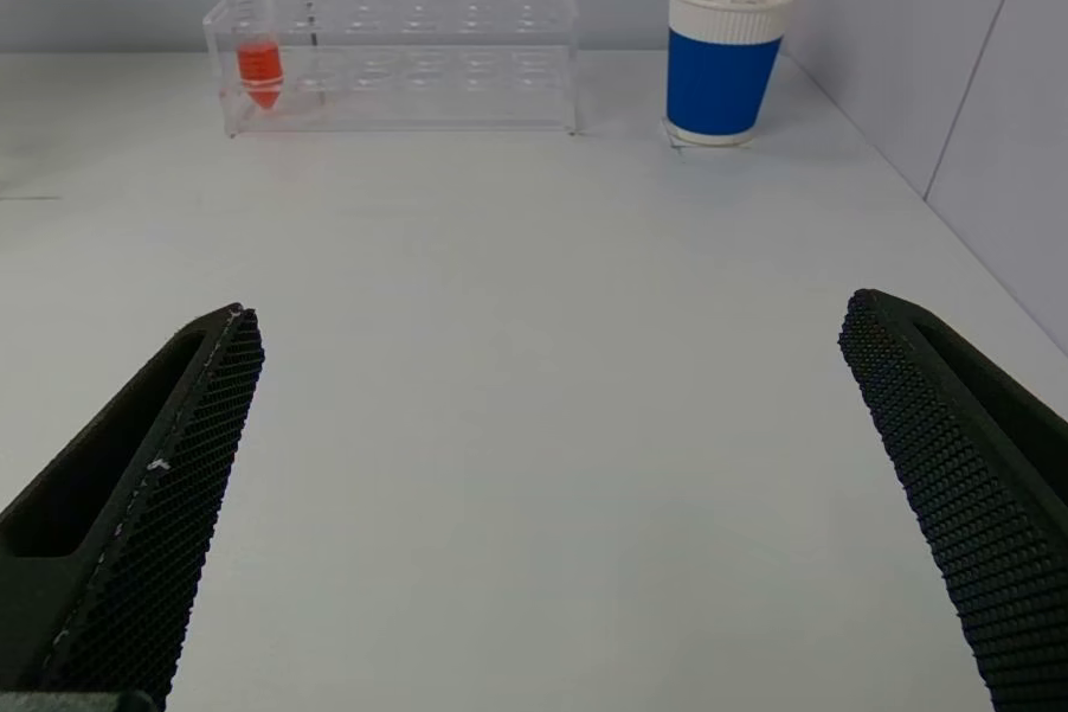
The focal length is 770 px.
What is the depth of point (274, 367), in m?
0.33
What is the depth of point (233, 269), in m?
0.39
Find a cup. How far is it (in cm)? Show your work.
Pixel: (726, 33)
Edges: (730, 145), (732, 3)
Size in pixels = sqrt((732 - 730)^2 + (145 - 3)^2) = 142 px
Real size ≈ 8.8 cm
Depth = focal length * real size / size in pixels = 770 * 8.8 / 142 = 47.7 cm
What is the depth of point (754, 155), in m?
0.49
